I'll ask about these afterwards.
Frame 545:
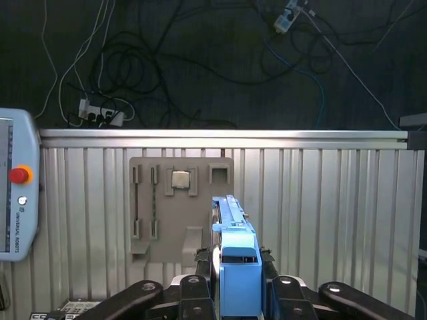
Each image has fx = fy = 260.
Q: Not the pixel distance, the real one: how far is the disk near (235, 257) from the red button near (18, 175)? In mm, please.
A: Just about 506 millimeters.
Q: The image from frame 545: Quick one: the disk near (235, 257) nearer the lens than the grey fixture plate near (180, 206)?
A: yep
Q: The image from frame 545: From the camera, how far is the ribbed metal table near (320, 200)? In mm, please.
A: Depth: 543 millimeters.
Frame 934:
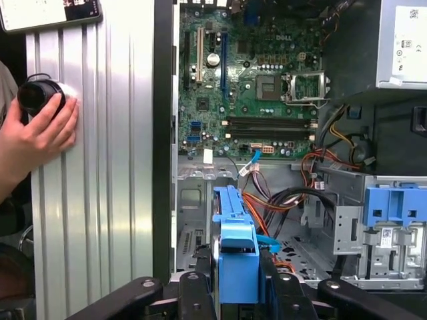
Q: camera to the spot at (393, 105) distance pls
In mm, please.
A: Somewhere near 417 millimeters.
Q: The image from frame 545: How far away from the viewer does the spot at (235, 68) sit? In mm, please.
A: That's 1323 millimeters.
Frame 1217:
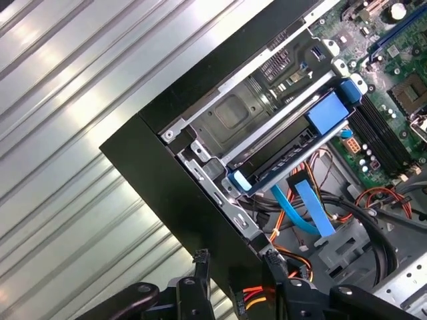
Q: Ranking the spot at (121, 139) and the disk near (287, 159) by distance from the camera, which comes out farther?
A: The disk near (287, 159) sits farther back.
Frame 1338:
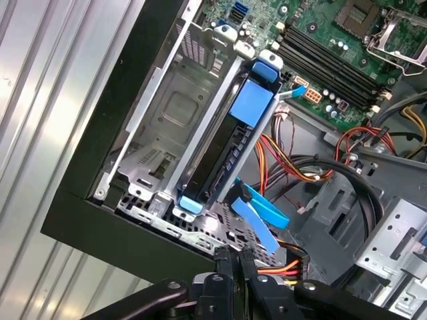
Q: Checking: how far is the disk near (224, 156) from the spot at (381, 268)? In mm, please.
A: Just about 154 millimeters.
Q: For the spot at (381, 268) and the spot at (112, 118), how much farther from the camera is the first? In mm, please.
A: Depth difference is 45 millimeters.
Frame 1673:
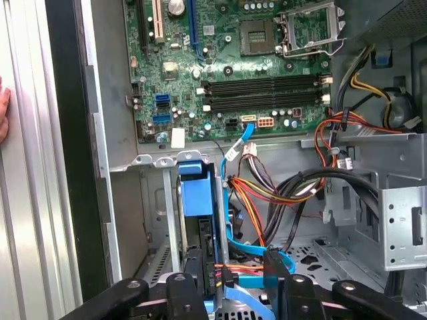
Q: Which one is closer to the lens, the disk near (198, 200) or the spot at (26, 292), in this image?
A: The nearer one is the disk near (198, 200).
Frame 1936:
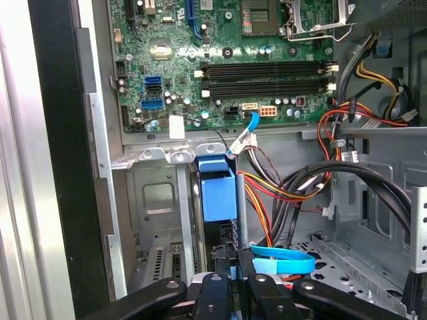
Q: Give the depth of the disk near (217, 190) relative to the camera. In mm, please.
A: Approximately 163 millimeters.
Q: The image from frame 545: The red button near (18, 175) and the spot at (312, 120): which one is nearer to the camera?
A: The red button near (18, 175) sits closer.
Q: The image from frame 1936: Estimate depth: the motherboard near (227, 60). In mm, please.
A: The depth is 296 millimeters.
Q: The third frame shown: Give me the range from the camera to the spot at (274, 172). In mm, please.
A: The spot at (274, 172) sits about 206 millimeters away.
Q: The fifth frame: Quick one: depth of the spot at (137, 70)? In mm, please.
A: Close to 331 millimeters.
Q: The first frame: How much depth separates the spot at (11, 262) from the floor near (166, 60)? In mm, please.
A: 773 millimeters behind.
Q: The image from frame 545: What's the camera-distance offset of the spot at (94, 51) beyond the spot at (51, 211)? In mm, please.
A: Looks like 785 millimeters.
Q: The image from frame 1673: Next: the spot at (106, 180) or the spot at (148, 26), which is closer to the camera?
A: the spot at (106, 180)
